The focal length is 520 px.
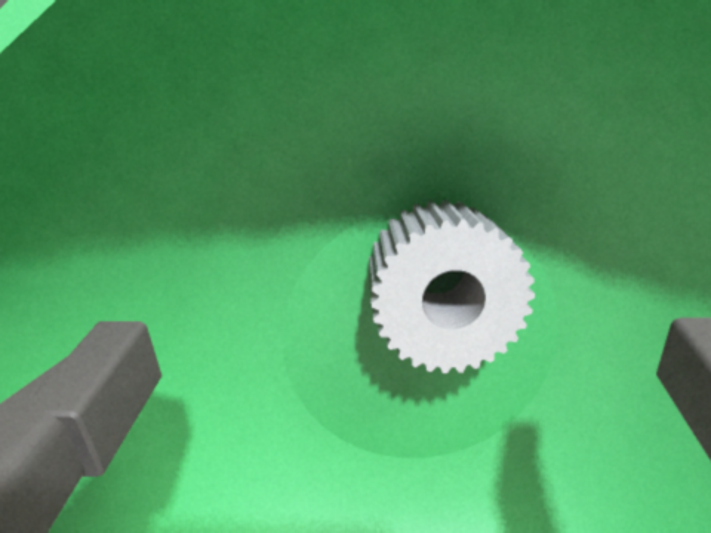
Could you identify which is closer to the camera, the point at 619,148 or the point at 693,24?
the point at 693,24

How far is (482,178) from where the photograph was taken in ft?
0.419

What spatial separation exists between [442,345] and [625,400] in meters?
0.063

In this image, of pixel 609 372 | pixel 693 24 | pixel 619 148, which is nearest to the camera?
pixel 693 24

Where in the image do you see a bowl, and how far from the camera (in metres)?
(286, 199), 0.126 metres

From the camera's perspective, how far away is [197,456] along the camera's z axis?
0.457 feet

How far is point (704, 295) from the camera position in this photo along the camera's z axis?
12.1 cm

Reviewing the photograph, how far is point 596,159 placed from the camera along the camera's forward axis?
0.116m

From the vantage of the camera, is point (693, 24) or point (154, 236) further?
point (154, 236)

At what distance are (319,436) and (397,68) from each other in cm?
10.4

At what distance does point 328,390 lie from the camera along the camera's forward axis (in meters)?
0.149

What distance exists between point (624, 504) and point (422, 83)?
0.412 ft

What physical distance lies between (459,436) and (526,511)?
0.030 metres

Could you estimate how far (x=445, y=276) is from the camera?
0.453ft

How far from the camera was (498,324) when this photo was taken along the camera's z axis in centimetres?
11.7

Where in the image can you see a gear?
[459, 310]

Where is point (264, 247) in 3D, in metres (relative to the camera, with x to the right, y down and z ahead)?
(-0.023, -0.005, 0.132)

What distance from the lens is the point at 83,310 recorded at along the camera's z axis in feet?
0.362

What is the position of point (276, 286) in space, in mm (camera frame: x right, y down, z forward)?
(-20, 5, 138)
